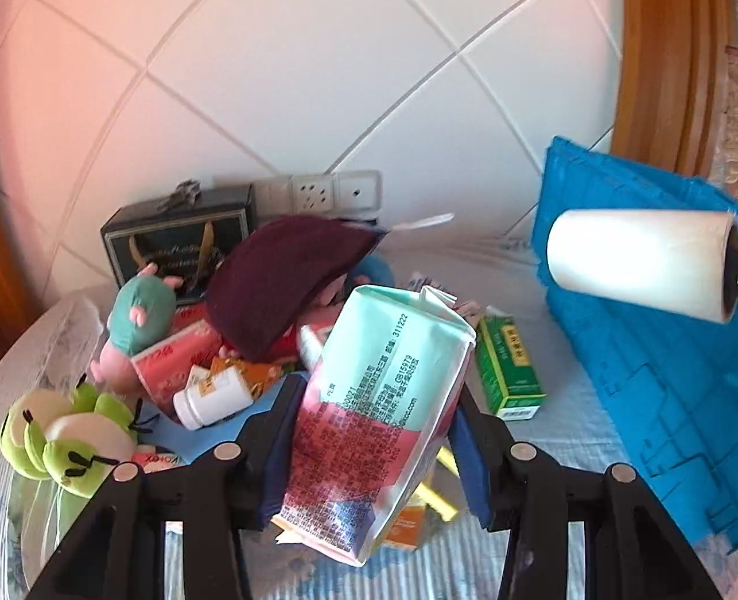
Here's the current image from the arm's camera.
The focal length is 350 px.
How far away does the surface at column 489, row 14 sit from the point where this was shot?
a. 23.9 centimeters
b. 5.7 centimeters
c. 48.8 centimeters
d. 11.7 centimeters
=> c. 48.8 centimeters
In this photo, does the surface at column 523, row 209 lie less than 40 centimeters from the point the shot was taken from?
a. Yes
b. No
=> b. No
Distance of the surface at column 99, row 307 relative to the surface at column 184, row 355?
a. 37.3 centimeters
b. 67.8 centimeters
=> a. 37.3 centimeters
